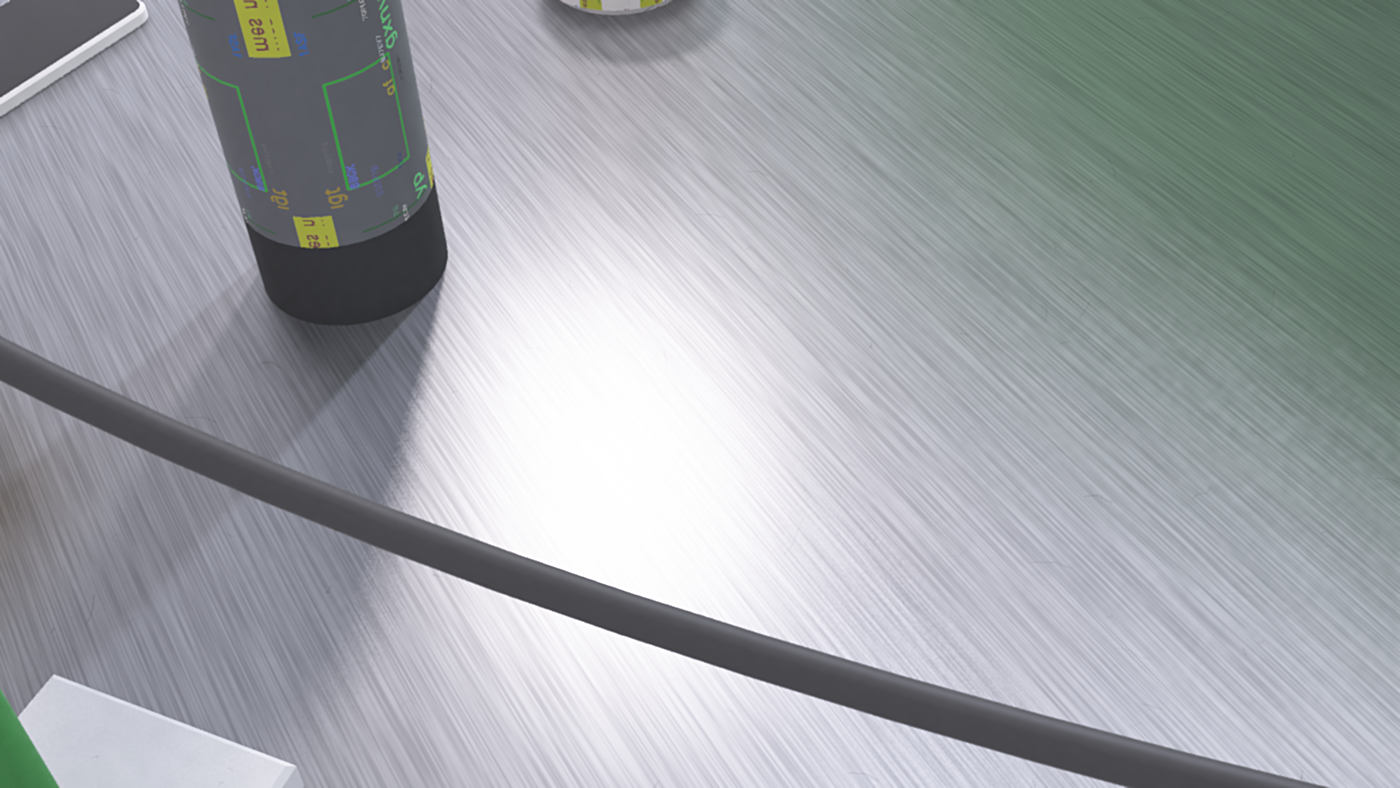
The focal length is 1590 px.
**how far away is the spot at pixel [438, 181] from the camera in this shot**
~0.691 m

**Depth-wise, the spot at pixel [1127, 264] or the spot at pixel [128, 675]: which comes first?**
The spot at pixel [128, 675]

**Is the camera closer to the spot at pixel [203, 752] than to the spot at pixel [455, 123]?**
Yes

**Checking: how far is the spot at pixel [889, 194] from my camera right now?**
~0.674 m

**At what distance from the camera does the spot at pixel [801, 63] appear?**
~0.747 m

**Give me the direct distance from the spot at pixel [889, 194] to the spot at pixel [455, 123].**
~0.201 m

